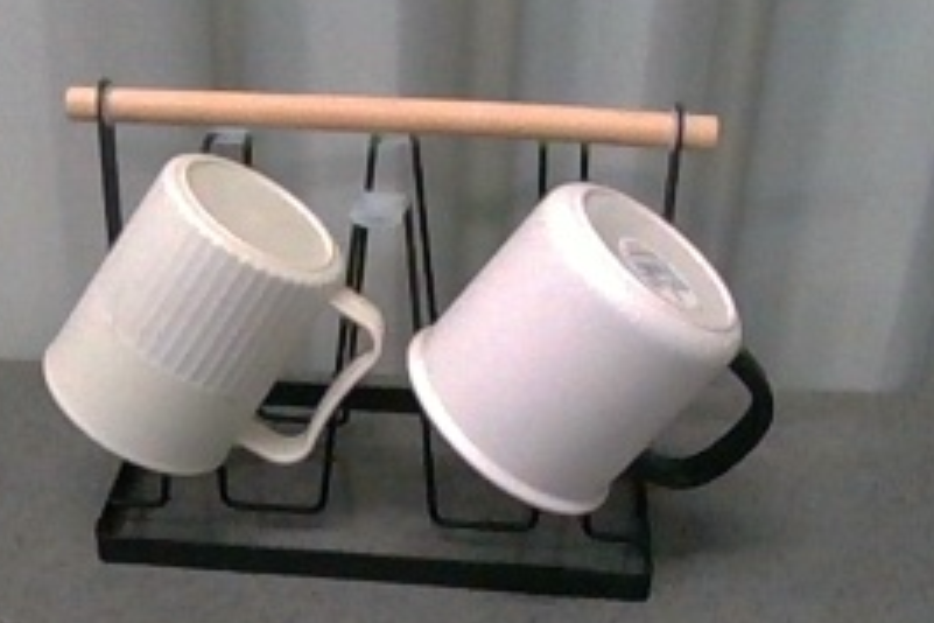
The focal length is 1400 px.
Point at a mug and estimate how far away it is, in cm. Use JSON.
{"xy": [218, 278], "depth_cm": 48.3}
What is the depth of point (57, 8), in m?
0.61
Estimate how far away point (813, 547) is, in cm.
58.2
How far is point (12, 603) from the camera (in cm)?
54.9
